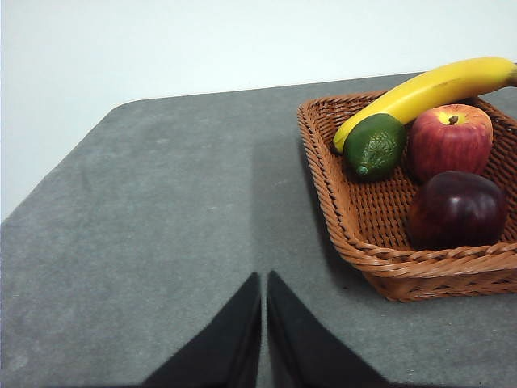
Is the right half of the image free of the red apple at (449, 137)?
no
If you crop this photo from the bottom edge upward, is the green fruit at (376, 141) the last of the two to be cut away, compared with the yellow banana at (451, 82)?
no
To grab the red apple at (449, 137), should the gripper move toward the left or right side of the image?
right
